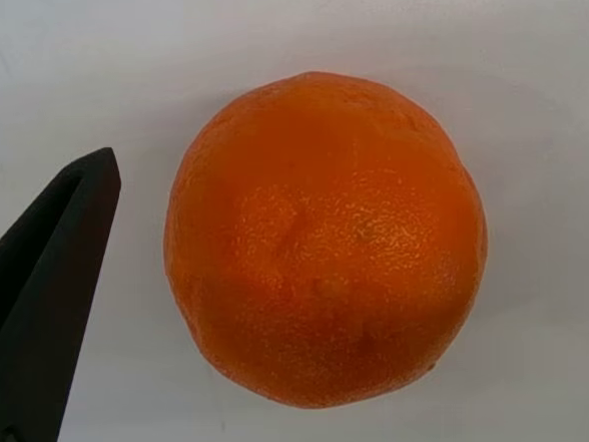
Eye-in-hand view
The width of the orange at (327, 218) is 6.5 cm.
